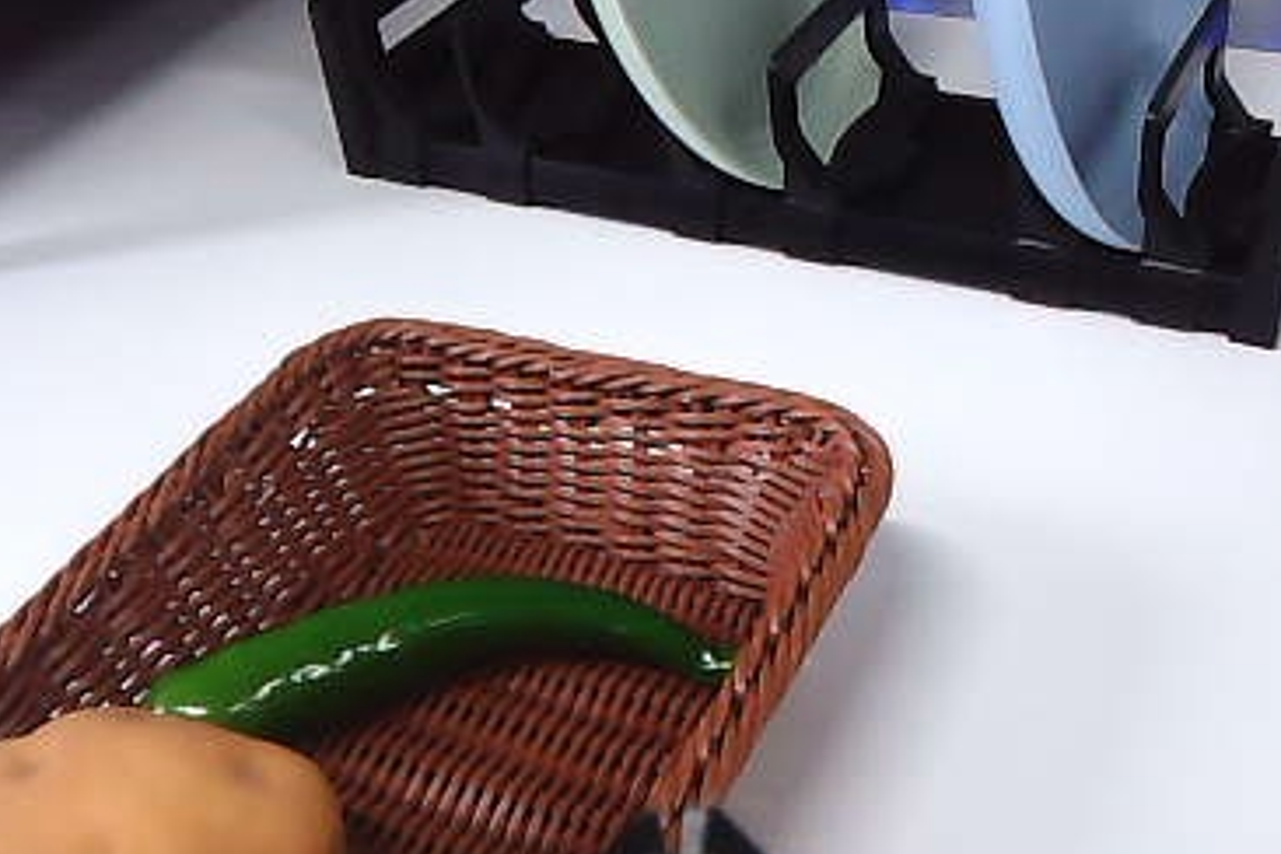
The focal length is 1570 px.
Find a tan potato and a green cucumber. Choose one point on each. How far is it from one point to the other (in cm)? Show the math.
Tan potato: at (134, 841), depth: about 34.1 cm
Green cucumber: at (428, 652), depth: about 42.6 cm
Offset across the image: about 6.1 cm
Depth offset = 42.6 - 34.1 = 8.5 cm
Straight-line distance = sqrt(offset across the image^2 + depth offset^2) = sqrt(6.1^2 + 8.5^2) = 10.5 cm
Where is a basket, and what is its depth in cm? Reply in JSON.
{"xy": [589, 432], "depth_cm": 47.8}
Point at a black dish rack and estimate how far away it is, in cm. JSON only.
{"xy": [831, 148], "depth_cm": 66.2}
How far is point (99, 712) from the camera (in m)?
0.369
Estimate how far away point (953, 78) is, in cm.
75.1
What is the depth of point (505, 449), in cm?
49.4
